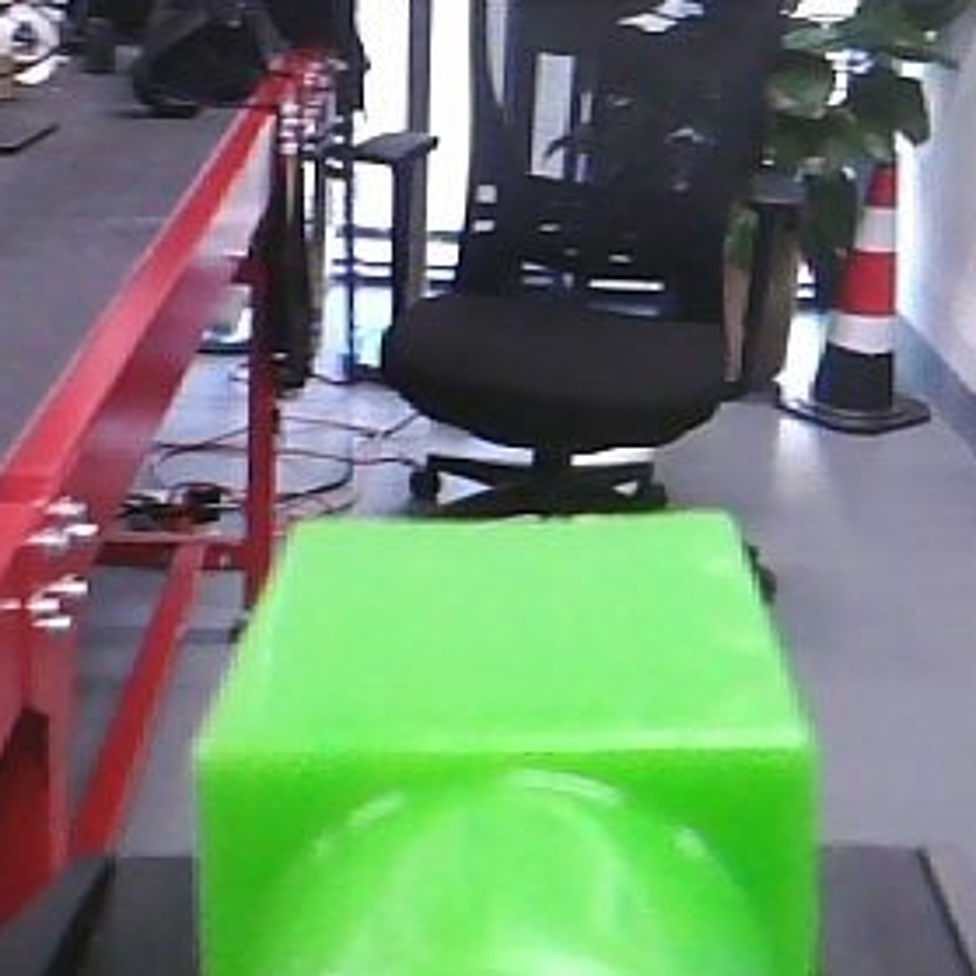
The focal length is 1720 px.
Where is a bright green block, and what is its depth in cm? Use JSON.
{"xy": [505, 757], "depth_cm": 9.0}
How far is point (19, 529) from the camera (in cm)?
89.9
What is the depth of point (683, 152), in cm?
253.7
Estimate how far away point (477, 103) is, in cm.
255.4
